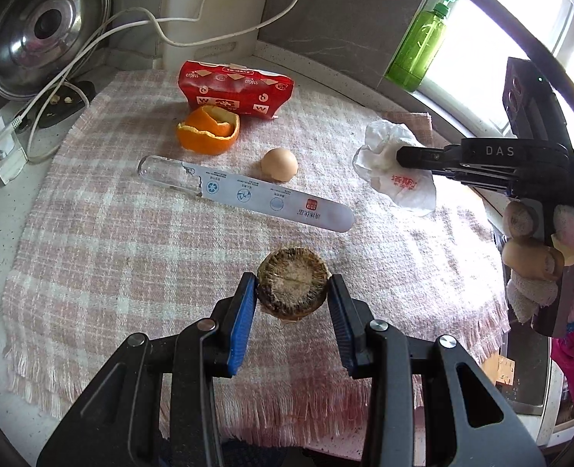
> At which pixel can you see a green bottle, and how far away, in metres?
(423, 46), 0.34 metres
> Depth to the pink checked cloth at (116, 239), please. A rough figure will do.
roughly 0.17 metres
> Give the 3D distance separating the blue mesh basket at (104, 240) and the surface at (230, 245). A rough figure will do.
No blue mesh basket in view, so I can't say.
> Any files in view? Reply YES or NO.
NO
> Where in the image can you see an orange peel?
(209, 131)
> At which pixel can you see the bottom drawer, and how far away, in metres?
I'd need a view that shows the bottom drawer, and this one doesn't.
